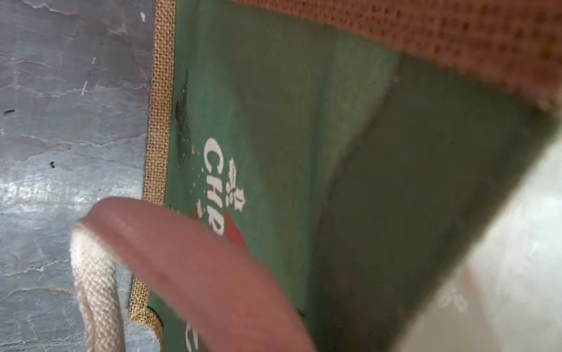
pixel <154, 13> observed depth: 23.8 cm
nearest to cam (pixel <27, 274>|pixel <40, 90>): Pixel <40, 90>
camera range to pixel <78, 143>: 25.6 cm
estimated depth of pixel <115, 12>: 23.1 cm
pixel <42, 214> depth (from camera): 26.7 cm
